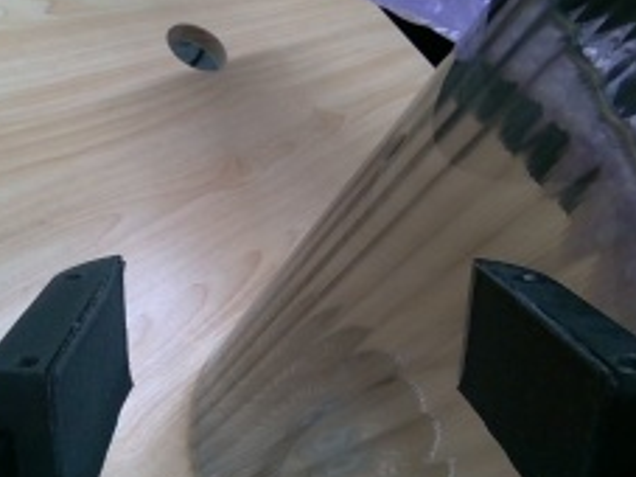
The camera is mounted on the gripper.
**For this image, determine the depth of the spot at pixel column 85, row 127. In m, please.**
From the lens, the spot at pixel column 85, row 127 is about 0.371 m away.

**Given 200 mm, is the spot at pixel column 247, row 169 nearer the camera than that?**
No

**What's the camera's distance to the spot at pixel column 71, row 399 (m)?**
In this image, the depth of the spot at pixel column 71, row 399 is roughly 0.075 m.

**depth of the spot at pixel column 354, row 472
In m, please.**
The spot at pixel column 354, row 472 is at a depth of 0.206 m.

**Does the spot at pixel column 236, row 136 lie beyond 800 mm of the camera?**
No

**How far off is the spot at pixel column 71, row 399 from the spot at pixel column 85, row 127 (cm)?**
The spot at pixel column 85, row 127 and the spot at pixel column 71, row 399 sit about 33.0 cm from each other.

